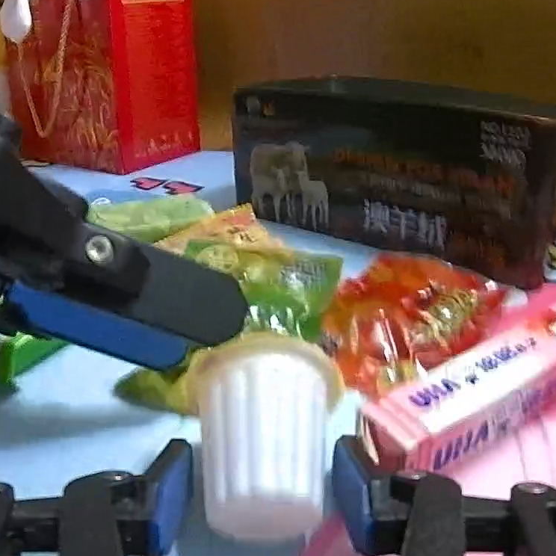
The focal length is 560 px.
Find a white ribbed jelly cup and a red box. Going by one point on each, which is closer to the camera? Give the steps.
White ribbed jelly cup: pixel (263, 391), depth ≈ 12.6 cm
Red box: pixel (101, 78), depth ≈ 43.6 cm
Depths: 12.6 < 43.6
Closer: white ribbed jelly cup
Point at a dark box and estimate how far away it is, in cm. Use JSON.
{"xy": [470, 178], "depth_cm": 24.5}
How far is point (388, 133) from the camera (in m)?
0.265
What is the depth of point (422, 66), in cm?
41.3
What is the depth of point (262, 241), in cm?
25.3
